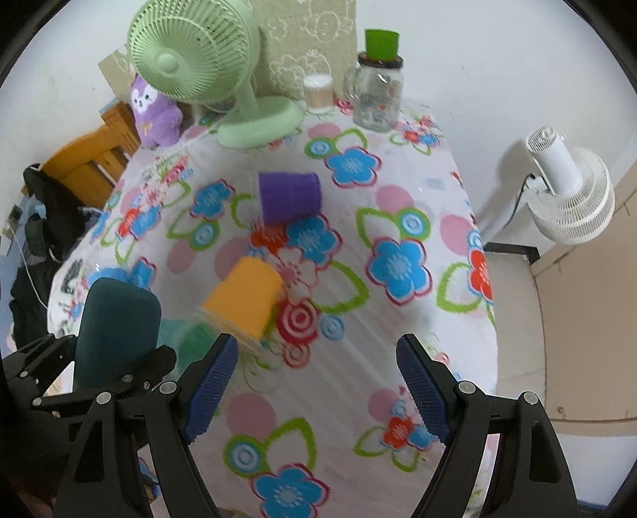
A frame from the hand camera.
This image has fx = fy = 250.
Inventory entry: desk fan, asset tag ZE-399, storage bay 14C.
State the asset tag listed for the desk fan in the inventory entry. Asset tag ZE-399
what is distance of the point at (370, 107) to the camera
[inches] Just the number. 13
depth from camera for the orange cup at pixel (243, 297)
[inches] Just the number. 9
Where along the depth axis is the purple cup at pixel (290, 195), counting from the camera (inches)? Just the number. 10
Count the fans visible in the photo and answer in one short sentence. There are two fans.
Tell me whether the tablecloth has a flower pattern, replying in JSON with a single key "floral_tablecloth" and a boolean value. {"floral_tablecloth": true}
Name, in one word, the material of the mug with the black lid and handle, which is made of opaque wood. Glass
